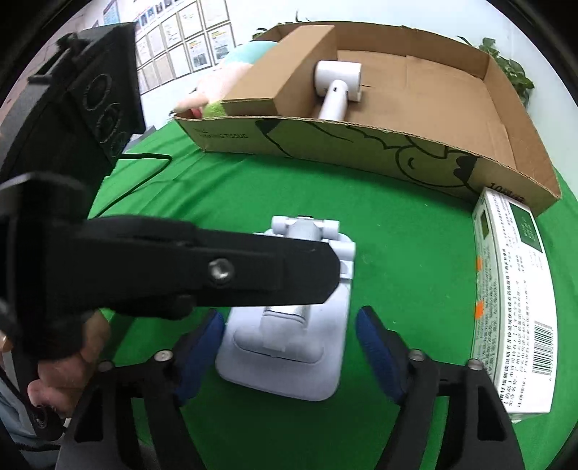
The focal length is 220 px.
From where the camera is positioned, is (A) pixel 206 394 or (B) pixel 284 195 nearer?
(A) pixel 206 394

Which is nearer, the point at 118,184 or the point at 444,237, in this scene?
the point at 444,237

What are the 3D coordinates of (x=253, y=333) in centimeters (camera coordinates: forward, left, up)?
(11.1, 1.9, -4.4)

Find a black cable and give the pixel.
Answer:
(145,156)

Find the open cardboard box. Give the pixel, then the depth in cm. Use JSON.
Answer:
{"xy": [361, 156], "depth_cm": 19.8}

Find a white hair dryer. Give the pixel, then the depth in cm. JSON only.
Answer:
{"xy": [336, 90], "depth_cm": 21.6}

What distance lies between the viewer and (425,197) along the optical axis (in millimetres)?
190

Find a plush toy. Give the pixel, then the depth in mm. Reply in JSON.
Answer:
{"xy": [217, 87], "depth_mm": 209}

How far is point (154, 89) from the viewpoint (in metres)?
1.590

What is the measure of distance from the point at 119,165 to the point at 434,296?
2.018 ft

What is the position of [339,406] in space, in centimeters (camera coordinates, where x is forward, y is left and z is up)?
(10.2, -2.9, -8.8)

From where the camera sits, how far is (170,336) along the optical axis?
0.456 feet

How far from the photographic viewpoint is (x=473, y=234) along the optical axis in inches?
6.17

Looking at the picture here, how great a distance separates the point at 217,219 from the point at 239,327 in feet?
0.407

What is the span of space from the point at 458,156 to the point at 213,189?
25.2 cm

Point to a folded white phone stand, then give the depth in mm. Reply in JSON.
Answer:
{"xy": [289, 347], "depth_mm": 105}

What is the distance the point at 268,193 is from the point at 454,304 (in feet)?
0.636

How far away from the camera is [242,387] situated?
0.115 m

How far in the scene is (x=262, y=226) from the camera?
19.2 cm

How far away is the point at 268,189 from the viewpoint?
0.221 meters

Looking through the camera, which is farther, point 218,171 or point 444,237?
point 218,171

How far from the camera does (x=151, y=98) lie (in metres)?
1.702
